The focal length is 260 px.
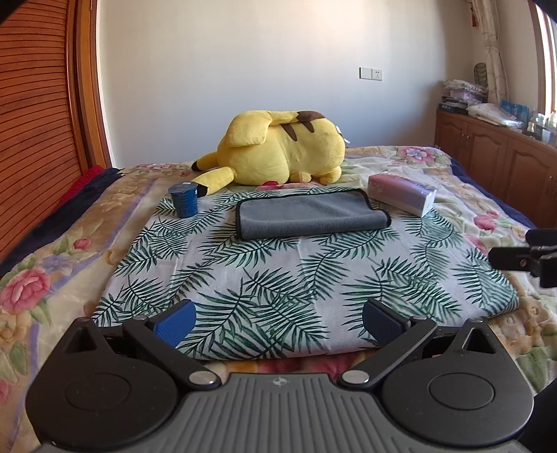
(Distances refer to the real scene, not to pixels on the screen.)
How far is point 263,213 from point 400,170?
1.953ft

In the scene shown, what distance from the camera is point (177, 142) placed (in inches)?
62.72

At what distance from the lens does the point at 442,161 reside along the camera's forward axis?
90.4cm

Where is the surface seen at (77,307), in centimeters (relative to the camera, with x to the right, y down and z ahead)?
(-33.4, 10.9, 31.7)

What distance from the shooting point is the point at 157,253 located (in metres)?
0.419

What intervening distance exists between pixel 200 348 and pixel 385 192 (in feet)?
1.638

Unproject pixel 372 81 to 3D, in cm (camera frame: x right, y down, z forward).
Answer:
(61.8, -108.1, 143.2)

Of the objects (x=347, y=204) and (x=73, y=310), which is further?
(x=347, y=204)

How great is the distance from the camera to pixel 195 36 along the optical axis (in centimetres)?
119.9

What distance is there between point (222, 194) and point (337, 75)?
4.413 ft

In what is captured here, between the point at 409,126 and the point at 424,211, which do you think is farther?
the point at 409,126

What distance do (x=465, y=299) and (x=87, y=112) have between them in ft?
6.573

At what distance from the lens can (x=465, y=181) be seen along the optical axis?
79.5cm

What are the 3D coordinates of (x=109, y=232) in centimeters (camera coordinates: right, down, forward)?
(-39.0, -1.9, 49.5)

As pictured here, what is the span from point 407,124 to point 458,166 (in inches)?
34.87

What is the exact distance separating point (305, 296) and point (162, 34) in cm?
182.9

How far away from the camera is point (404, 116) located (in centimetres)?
156.0

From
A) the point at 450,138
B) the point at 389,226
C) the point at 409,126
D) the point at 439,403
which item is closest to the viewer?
the point at 439,403

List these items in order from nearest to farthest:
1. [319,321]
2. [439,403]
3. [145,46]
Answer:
[439,403], [319,321], [145,46]

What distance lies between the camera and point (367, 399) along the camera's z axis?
0.051 meters

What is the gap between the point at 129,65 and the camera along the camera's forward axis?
122.5 cm

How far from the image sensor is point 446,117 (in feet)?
4.691

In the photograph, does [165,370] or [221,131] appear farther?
[221,131]
